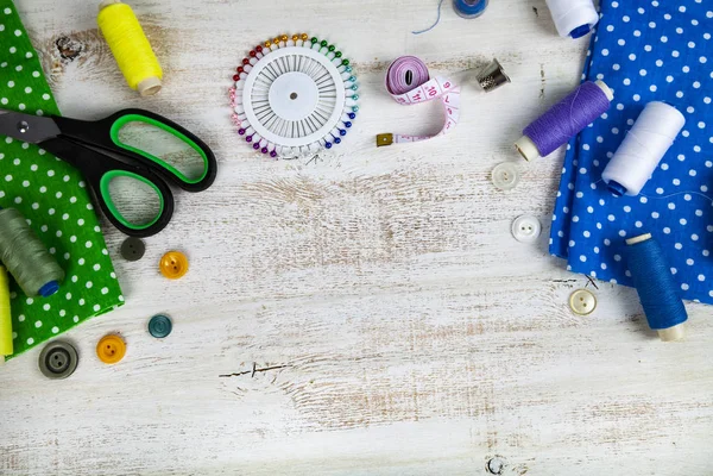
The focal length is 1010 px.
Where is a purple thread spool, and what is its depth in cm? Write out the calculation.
Pixel: (565, 120)
Endpoints: (521, 154), (607, 87)
Apparent size = √((607 − 521)² + (154 − 87)²) = 109 px
True size ≈ 6.7 cm
Depth = focal length × true size ÷ apparent size = 1010 × 6.7 ÷ 109 = 62.1 cm
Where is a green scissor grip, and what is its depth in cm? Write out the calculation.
Pixel: (153, 157)
Endpoints: (114, 120), (207, 171)
Apparent size = √((207 − 114)² + (171 − 120)²) = 106 px
True size ≈ 6.5 cm
Depth = focal length × true size ÷ apparent size = 1010 × 6.5 ÷ 106 = 61.9 cm
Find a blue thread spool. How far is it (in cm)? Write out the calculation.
Pixel: (656, 288)
Endpoints: (637, 237), (675, 339)
Apparent size = √((675 − 637)² + (339 − 237)²) = 109 px
True size ≈ 6.6 cm
Depth = focal length × true size ÷ apparent size = 1010 × 6.6 ÷ 109 = 61.2 cm
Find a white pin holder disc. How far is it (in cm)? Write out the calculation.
Pixel: (294, 98)
Endpoints: (233, 114), (355, 81)
Apparent size = √((355 − 233)² + (114 − 81)²) = 126 px
True size ≈ 8.0 cm
Depth = focal length × true size ÷ apparent size = 1010 × 8.0 ÷ 126 = 64.1 cm
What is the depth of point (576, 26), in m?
0.62
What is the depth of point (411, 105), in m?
0.64
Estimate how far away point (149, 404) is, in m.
0.63
